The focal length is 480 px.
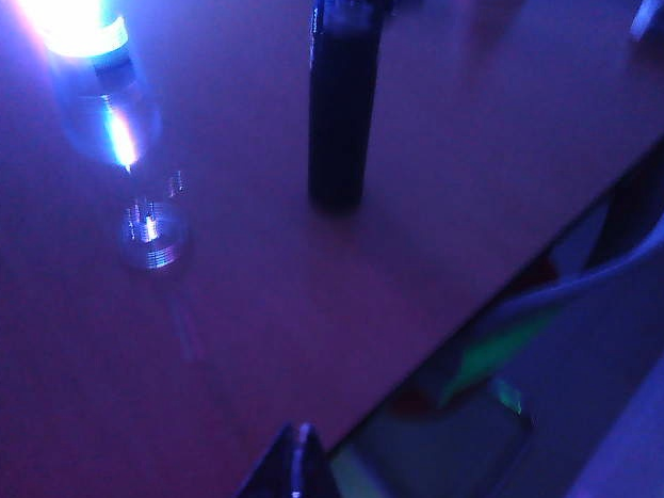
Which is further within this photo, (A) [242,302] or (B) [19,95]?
(B) [19,95]

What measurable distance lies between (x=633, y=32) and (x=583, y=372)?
88.5 cm

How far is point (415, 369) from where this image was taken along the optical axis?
434mm

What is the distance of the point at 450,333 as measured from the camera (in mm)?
458

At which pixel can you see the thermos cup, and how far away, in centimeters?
(341,103), 44.5 centimeters

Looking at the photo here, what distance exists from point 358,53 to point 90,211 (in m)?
0.344

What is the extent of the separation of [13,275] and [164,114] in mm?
291

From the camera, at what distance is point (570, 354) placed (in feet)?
4.514

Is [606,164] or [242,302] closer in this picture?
[242,302]

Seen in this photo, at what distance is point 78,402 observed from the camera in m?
0.404

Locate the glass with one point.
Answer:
[111,110]

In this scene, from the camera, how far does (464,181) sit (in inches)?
23.65

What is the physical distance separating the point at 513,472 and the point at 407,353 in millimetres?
915

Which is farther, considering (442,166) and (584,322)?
(584,322)

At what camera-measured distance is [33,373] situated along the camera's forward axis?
41.9 cm

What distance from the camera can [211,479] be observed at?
36.7 centimetres

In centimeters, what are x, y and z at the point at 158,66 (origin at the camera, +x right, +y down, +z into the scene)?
(-26.4, -27.7, 74.6)

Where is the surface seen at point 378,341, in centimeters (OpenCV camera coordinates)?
(4.4, 8.6, 44.9)

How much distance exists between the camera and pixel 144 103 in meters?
0.387
